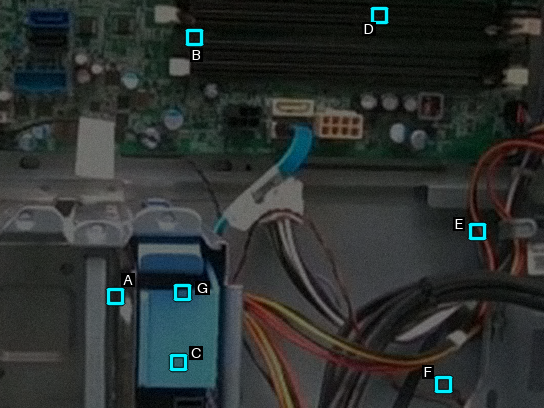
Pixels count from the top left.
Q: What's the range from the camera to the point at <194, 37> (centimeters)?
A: 34 centimetres
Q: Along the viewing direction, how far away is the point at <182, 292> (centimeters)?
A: 21 centimetres
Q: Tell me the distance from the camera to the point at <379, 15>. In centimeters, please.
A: 36 centimetres
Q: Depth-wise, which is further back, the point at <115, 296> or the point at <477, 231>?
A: the point at <477, 231>
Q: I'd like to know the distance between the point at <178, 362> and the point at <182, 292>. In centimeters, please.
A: 2 centimetres
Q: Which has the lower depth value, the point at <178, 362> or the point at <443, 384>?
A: the point at <178, 362>
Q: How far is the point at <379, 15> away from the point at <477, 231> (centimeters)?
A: 10 centimetres
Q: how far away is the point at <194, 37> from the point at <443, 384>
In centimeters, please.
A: 20 centimetres
